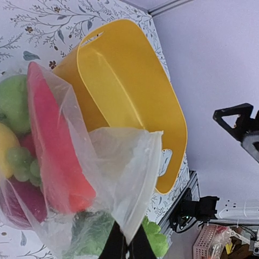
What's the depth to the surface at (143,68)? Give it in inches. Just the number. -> 15.0
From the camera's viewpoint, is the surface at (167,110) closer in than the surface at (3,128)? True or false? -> false
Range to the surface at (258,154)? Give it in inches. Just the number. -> 7.3
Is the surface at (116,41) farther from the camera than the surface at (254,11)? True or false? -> false
